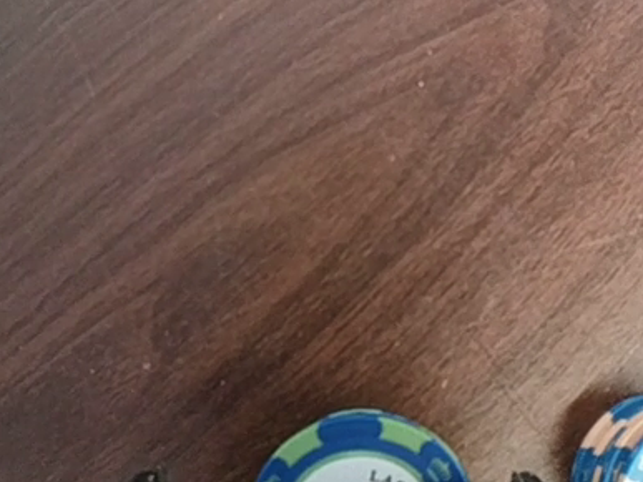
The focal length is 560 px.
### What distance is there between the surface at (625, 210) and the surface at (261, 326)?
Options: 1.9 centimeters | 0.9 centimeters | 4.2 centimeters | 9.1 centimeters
9.1 centimeters

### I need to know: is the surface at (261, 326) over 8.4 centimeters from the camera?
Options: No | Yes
Yes

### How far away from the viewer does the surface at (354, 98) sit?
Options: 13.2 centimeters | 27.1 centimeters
13.2 centimeters

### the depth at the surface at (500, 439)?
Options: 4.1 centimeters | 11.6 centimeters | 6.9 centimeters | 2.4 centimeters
11.6 centimeters

